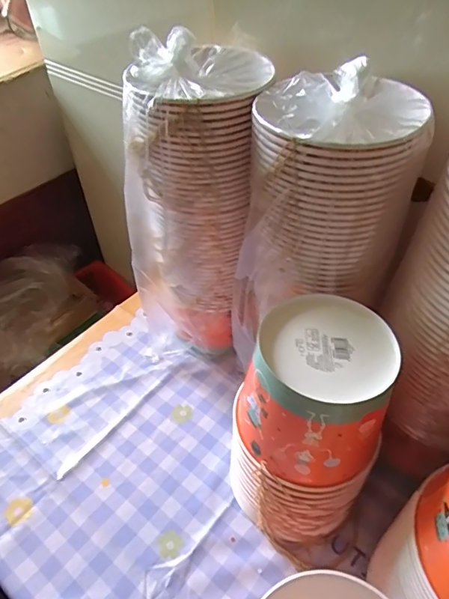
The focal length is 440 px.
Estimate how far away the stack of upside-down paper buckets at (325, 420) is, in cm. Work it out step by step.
Endpoints: (350, 299), (271, 537)
True size ≈ 28.8 cm
Size in pixels = √((350 − 271)² + (537 − 299)²) = 251 px
Depth = focal length × true size / size in pixels = 440 × 28.8 / 251 = 50.5 cm
